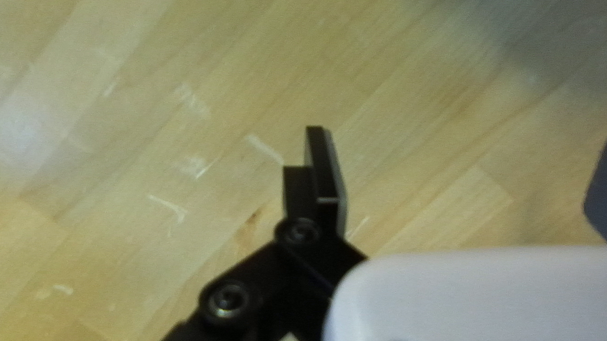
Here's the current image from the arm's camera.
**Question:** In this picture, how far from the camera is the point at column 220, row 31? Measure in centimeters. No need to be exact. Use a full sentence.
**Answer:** Looking through the camera, the point at column 220, row 31 is about 18 cm away.

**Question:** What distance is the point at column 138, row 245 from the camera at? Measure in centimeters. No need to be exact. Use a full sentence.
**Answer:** In this image, the depth of the point at column 138, row 245 is roughly 21 cm.

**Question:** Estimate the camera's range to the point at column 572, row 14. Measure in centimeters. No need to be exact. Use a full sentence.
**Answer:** The distance between the lens and the point at column 572, row 14 is 19 cm.

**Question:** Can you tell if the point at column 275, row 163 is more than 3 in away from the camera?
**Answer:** Yes.

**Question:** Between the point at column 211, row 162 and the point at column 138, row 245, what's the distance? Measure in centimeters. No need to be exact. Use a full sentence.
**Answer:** The real-world distance between the point at column 211, row 162 and the point at column 138, row 245 is approximately 5 cm.

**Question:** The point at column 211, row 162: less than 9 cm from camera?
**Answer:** No.

